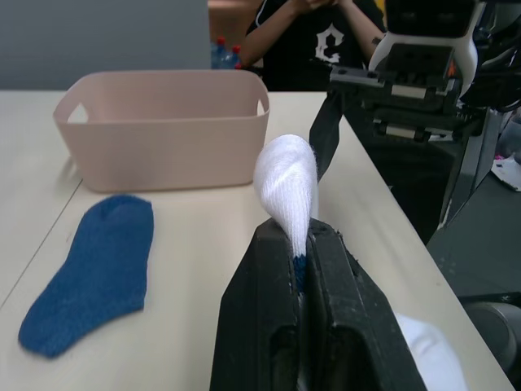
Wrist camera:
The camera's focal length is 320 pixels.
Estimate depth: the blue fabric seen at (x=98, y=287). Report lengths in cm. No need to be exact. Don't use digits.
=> twenty-seven centimetres
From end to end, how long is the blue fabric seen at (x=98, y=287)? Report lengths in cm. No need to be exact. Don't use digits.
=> seventeen centimetres
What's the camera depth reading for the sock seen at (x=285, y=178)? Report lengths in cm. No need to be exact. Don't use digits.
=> nine centimetres
